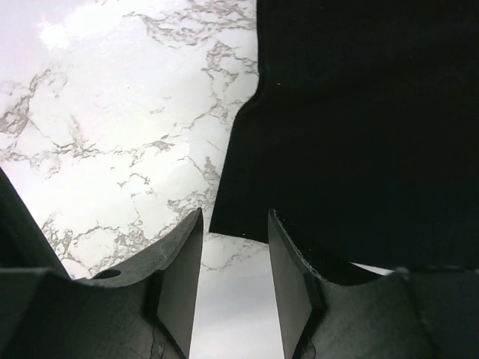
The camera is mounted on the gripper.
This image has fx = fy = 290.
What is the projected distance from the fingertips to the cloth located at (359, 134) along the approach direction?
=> Roughly 4.2 cm.
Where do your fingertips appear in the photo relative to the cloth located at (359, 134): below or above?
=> Below.
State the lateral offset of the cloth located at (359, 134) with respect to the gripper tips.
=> Right: 6.9 cm.
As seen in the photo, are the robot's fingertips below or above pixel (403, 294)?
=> Above.
